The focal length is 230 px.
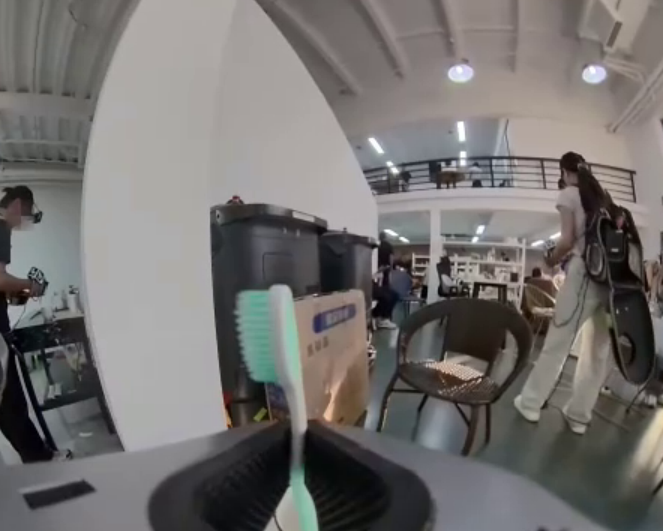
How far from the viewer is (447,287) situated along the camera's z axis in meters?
3.34

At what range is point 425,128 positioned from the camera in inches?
207.39

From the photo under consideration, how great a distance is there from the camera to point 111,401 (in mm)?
232

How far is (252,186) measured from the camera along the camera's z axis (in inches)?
59.51

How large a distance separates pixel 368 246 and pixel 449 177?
511.3 cm

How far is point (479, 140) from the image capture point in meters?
4.95

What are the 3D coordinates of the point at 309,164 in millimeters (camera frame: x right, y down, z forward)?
(-194, -992, 2172)

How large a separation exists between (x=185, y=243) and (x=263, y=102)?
179.0 centimetres

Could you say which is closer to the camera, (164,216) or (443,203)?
(164,216)

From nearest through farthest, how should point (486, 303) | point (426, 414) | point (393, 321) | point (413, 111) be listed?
point (486, 303)
point (426, 414)
point (393, 321)
point (413, 111)

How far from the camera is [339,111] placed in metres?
5.31

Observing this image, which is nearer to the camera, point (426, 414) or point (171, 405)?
point (171, 405)

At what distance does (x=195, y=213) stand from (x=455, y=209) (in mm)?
5943

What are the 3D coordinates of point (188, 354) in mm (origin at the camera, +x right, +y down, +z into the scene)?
(-289, 174, 377)

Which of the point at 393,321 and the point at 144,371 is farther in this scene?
the point at 393,321

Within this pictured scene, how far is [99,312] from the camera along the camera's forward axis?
0.24 meters

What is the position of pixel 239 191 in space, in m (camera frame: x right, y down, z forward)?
(-0.589, -0.503, 1.408)

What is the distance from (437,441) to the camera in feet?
2.86

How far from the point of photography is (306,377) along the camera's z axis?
0.67 meters

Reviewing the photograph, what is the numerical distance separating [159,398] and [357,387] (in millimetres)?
949

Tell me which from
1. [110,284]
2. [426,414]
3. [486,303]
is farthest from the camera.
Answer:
[426,414]

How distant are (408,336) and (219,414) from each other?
845 mm

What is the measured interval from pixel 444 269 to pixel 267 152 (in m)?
4.18
